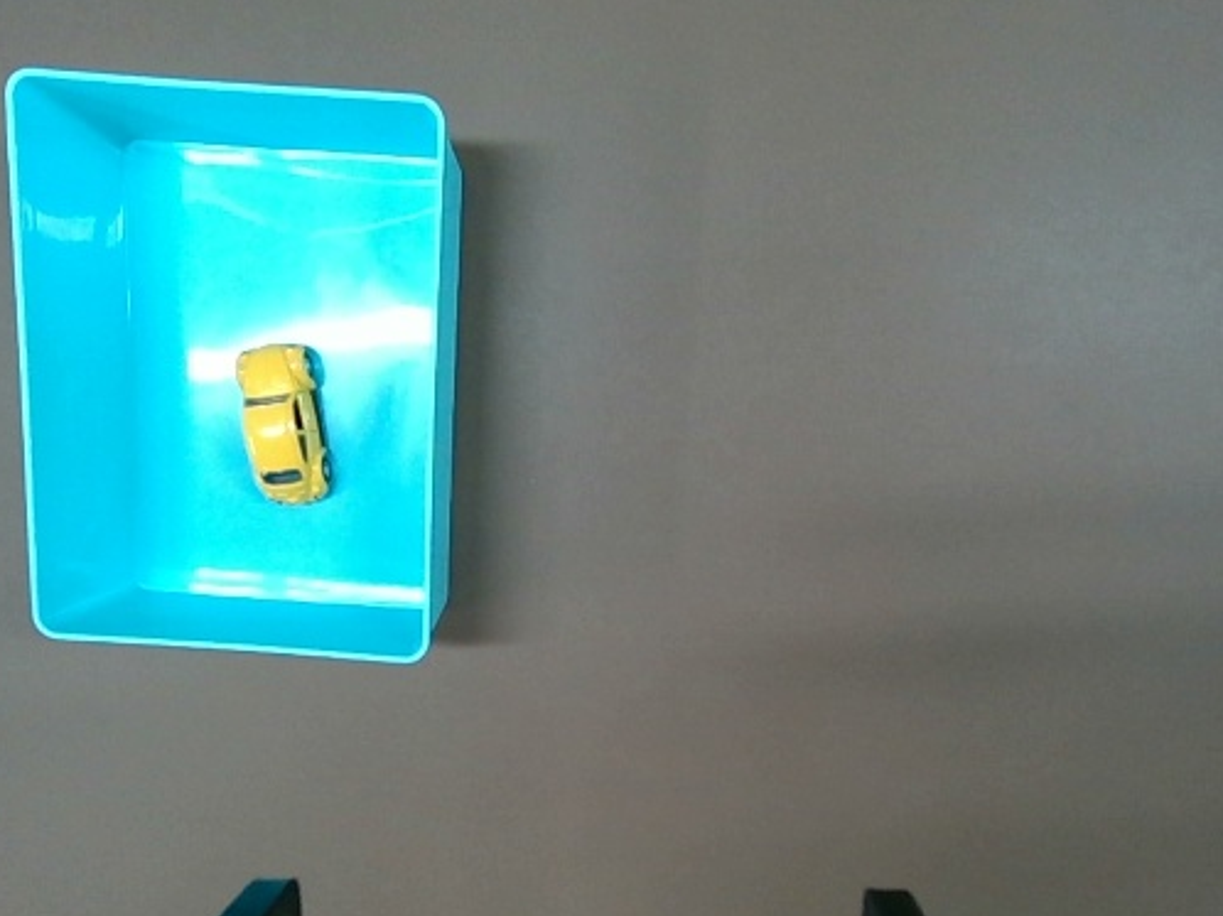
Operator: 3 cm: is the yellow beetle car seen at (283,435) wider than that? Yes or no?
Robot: Yes
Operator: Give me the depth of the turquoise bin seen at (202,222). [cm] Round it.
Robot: That's 63 cm.
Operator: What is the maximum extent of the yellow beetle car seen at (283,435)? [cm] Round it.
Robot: around 10 cm
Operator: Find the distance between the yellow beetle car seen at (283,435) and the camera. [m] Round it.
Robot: It's roughly 0.61 m from the lens.
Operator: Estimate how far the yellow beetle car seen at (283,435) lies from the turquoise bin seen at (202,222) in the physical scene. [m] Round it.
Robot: About 0.16 m apart.
